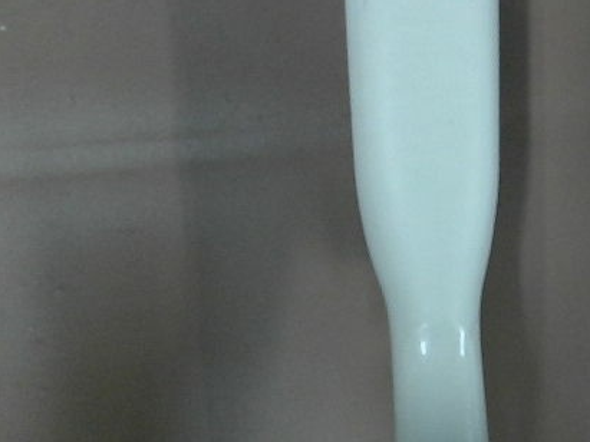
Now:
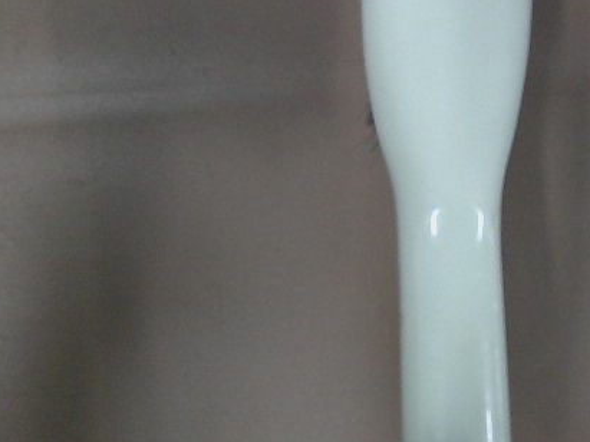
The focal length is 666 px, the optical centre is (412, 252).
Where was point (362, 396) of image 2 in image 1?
out of view
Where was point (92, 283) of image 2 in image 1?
[139, 334]
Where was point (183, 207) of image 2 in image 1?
[233, 256]
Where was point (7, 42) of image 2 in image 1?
[62, 89]
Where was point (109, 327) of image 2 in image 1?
[155, 380]
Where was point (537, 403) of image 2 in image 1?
out of view
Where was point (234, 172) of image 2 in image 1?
[286, 220]
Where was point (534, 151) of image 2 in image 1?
out of view
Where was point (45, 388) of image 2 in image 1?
out of view
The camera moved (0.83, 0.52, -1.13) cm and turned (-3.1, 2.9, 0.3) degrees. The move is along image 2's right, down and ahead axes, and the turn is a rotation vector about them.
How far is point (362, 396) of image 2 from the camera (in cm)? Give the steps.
Same point in image 1: out of view, so can't triangulate
Depth by eye ≈ 25.1 cm
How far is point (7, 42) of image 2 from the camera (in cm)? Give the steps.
Same point in image 1: (62, 89)
Lens distortion: small
Corrected for the turn = (62, 89) rotated by (3.1, -2.9, -0.3) degrees = (11, 47)
Shift in y = 47 - 42 = 5 px, too small to triangulate
Depth by eye ≈ 21.9 cm
